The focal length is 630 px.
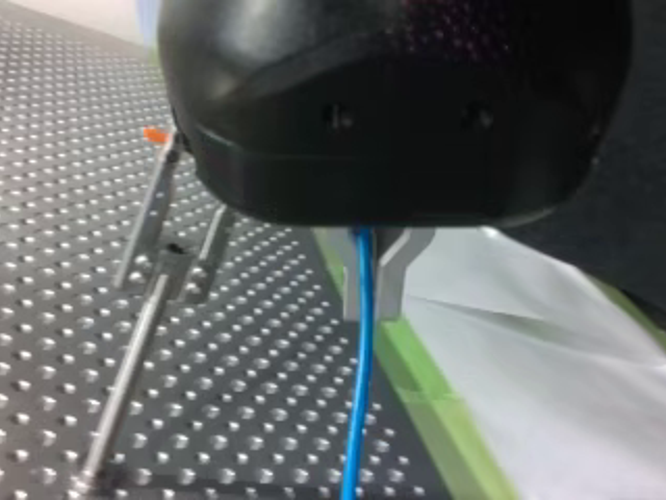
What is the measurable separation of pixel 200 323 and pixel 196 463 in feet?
0.353

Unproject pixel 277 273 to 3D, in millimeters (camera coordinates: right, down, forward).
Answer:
(-42, 18, 475)

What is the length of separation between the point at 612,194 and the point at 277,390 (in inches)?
22.60

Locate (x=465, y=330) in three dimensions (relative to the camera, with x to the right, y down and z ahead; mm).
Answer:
(111, 67, 531)

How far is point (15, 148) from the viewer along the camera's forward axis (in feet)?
1.521

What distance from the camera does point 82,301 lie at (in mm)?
361

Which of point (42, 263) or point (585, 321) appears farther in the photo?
point (585, 321)

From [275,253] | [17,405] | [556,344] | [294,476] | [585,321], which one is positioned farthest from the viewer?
[585,321]

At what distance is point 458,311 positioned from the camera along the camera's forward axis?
556 mm

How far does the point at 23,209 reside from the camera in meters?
0.405

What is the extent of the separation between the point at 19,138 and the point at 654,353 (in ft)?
2.119

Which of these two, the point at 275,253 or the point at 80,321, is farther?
the point at 275,253

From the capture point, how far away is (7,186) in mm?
418

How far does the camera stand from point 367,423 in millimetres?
373

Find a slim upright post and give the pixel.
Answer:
(127, 376)

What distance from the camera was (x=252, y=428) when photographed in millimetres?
329

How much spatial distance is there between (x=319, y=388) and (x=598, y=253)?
0.550 m

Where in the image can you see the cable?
[356, 396]

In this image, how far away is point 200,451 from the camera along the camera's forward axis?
30.2 centimetres
